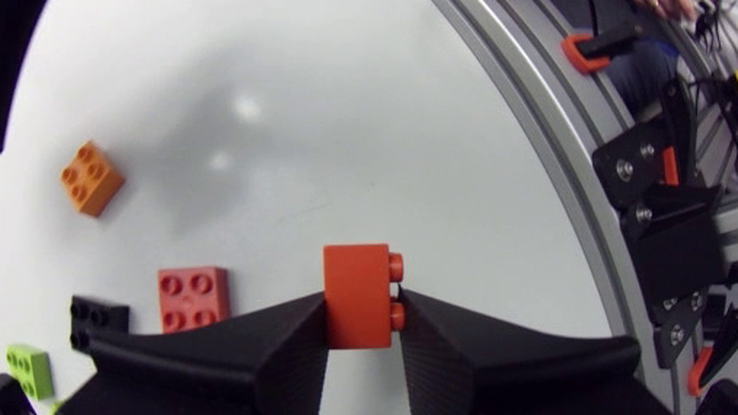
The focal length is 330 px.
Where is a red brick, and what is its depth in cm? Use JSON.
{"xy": [358, 296], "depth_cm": 10.8}
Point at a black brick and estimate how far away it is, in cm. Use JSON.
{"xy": [98, 319], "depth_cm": 12.0}
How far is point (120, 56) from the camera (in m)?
0.176
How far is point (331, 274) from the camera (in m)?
0.109
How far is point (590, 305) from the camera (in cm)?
17.7
